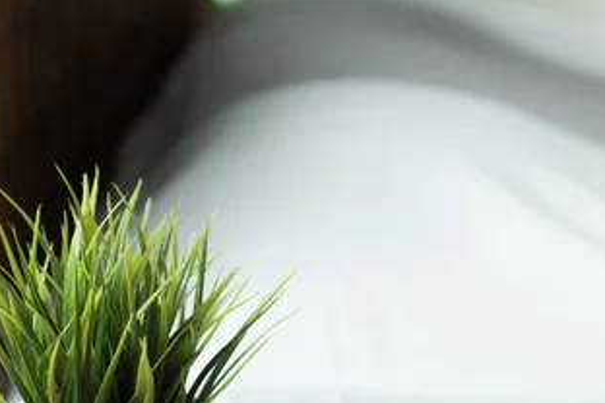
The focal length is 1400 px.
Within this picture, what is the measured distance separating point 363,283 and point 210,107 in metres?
0.45

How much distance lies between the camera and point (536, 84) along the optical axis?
1616mm

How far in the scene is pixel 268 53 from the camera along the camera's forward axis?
4.93 ft

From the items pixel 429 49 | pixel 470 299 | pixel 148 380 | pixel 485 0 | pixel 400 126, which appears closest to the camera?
pixel 148 380

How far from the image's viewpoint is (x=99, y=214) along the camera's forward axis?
4.60ft

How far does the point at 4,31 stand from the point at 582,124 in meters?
0.62

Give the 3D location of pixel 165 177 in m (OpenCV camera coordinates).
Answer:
(-0.12, -0.02, 1.26)

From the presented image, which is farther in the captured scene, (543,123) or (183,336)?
(543,123)

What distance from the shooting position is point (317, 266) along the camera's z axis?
101cm

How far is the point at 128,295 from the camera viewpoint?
2.00 feet

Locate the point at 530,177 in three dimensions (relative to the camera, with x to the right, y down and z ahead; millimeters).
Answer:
(192, -20, 1176)

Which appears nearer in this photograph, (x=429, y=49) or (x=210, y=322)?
(x=210, y=322)

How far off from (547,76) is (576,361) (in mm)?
797

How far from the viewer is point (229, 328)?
3.12 ft

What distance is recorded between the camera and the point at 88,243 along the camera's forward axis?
0.63m

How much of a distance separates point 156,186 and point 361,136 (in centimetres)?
20

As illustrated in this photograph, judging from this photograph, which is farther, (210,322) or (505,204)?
(505,204)

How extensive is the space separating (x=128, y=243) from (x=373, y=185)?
52cm

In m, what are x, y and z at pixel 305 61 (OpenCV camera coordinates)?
(0.00, -0.14, 1.43)

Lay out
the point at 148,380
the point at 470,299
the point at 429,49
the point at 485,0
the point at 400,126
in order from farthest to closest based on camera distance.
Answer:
1. the point at 485,0
2. the point at 429,49
3. the point at 400,126
4. the point at 470,299
5. the point at 148,380

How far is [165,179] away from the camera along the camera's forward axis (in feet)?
4.11

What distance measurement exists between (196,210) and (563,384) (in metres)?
0.32

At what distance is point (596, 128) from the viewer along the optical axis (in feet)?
4.78
